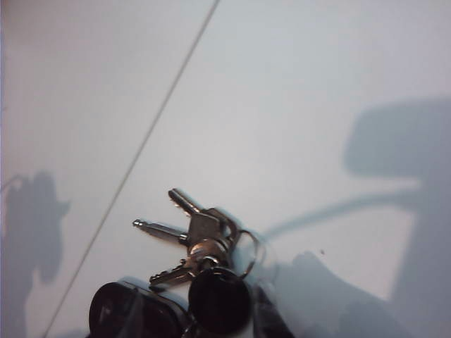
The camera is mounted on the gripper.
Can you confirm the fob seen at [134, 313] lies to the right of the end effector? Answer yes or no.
No
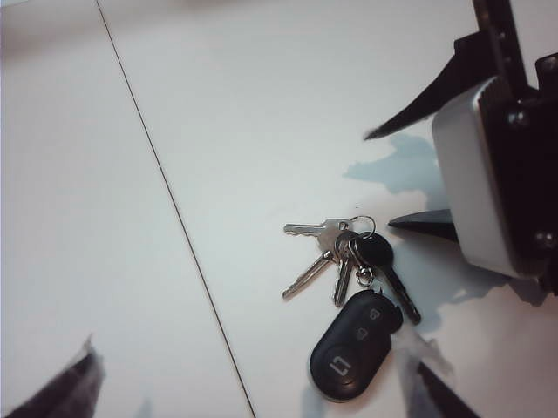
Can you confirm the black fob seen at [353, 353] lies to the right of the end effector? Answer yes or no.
Yes
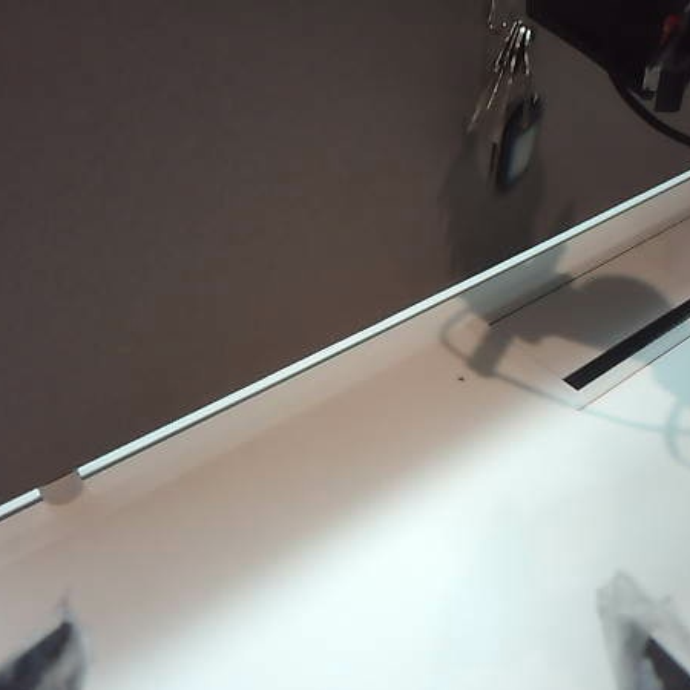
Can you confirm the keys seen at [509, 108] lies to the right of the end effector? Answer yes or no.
Yes
